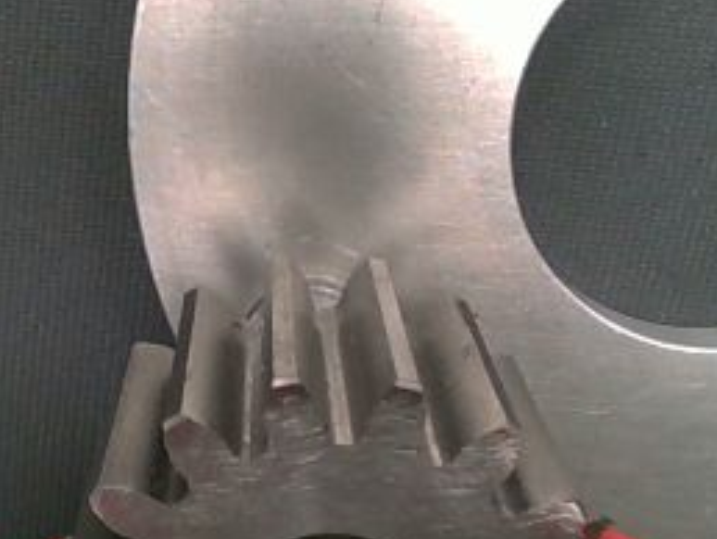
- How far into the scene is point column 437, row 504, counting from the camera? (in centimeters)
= 8.0
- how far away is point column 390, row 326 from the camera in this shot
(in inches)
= 3.3
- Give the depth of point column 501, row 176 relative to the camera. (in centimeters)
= 12.3
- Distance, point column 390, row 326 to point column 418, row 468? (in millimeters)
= 12
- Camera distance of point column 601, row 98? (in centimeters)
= 12.7
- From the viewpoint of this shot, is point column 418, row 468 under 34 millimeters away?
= no
